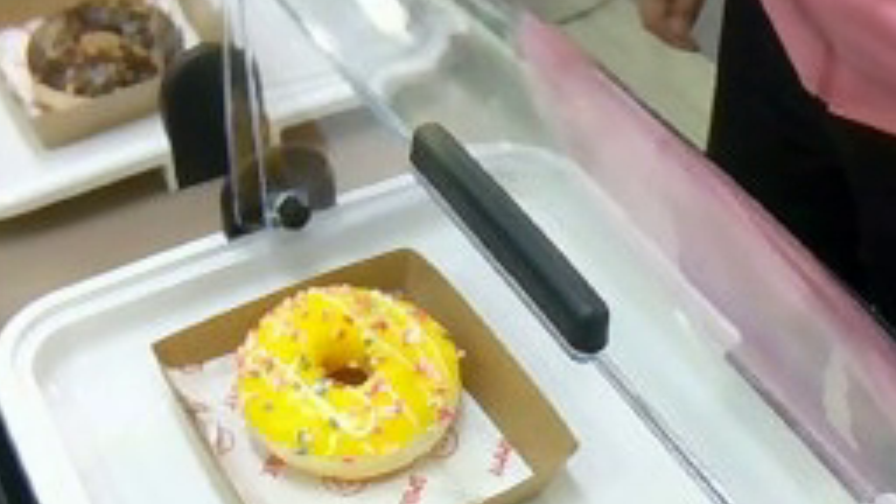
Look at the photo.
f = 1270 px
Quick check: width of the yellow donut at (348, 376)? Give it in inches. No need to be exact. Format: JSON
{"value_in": 4}
